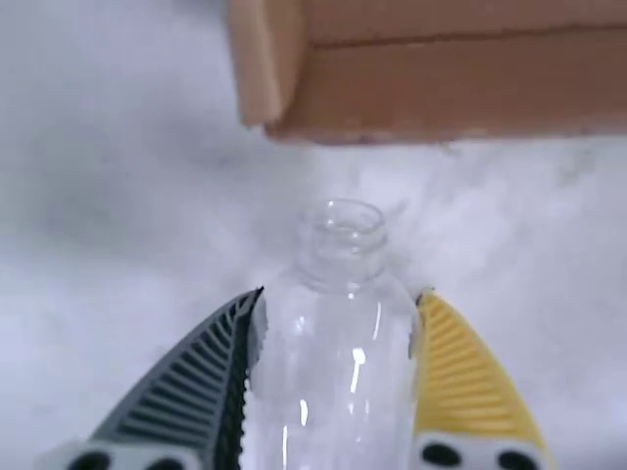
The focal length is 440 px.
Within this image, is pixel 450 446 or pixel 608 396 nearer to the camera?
pixel 450 446

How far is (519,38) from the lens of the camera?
0.311 feet

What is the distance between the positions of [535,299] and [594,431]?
0.250ft

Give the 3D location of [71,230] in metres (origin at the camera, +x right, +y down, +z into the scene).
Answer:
(-0.070, -0.002, 0.127)

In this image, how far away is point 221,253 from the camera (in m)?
0.13

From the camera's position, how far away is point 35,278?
0.447 ft

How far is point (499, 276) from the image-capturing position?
5.21 inches

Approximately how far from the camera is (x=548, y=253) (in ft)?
0.42

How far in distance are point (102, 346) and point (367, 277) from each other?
0.311ft

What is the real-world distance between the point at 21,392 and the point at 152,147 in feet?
0.38

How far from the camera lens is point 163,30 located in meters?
0.10

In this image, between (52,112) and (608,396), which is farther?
(608,396)

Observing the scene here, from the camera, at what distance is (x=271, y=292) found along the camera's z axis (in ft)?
0.41

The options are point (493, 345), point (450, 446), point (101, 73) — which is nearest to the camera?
point (450, 446)

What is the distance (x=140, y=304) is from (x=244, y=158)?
0.202ft

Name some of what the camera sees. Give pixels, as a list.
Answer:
- cardboard box [441,88]

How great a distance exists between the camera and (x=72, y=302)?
0.14m

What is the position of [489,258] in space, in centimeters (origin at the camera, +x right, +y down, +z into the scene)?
(5.1, 0.6, 12.9)
